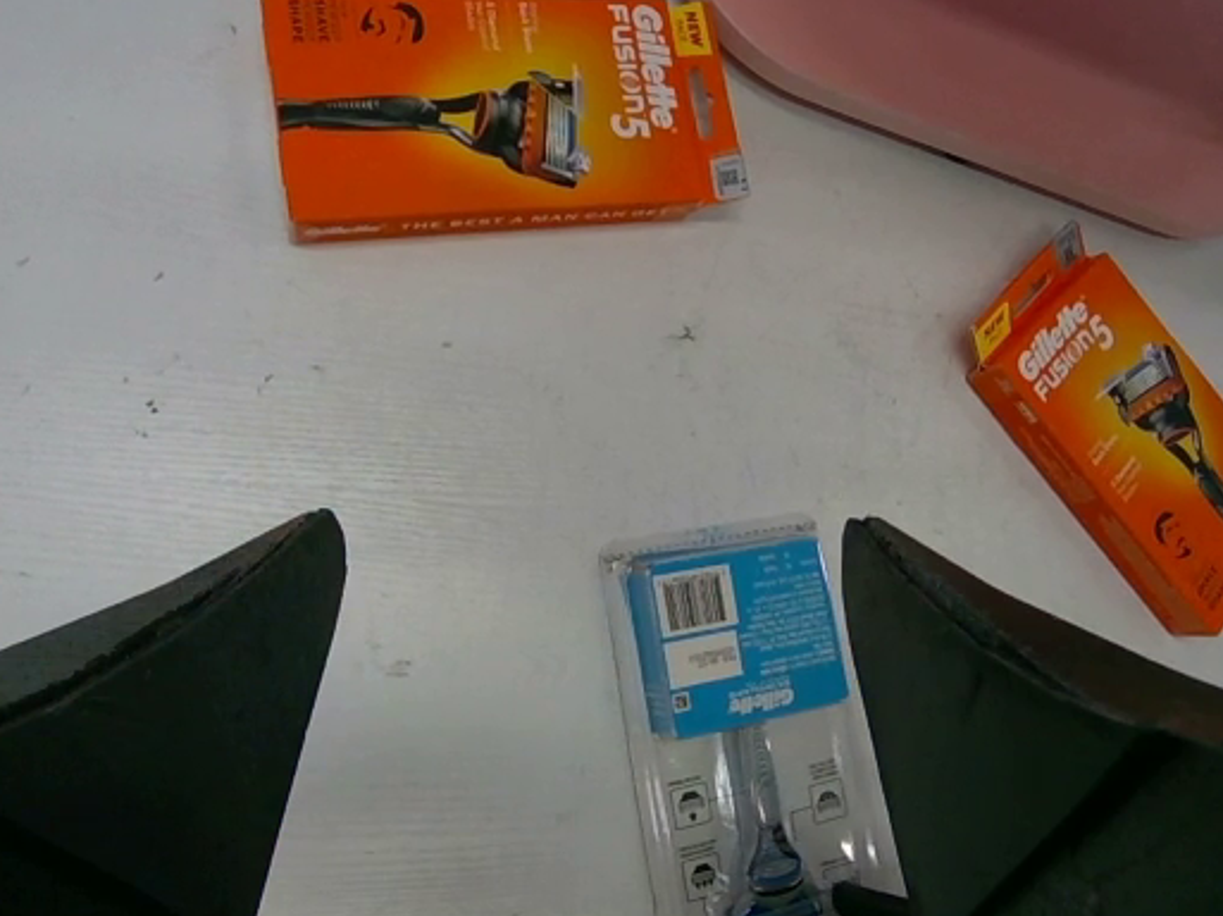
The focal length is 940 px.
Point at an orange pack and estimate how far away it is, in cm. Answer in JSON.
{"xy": [437, 113], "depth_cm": 38.1}
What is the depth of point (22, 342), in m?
0.340
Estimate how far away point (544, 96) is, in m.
0.397
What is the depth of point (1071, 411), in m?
0.452
